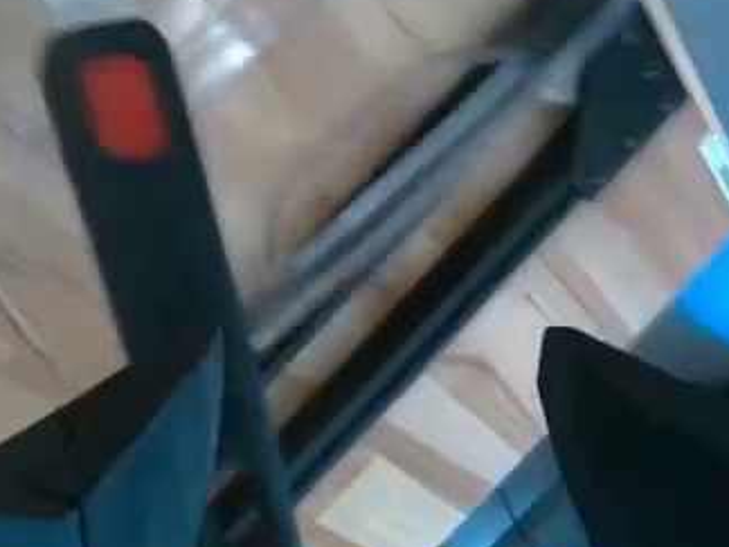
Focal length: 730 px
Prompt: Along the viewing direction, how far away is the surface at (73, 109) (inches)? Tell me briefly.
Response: Around 5.4in.

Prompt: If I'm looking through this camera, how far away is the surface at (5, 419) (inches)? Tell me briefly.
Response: Maybe 10.2in.

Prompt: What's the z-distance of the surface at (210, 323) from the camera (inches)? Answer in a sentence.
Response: It's 5.8in away.

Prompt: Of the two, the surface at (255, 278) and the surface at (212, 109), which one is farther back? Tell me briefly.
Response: The surface at (255, 278), I'd say.

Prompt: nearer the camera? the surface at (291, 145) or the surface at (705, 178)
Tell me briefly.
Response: The surface at (291, 145), I think.

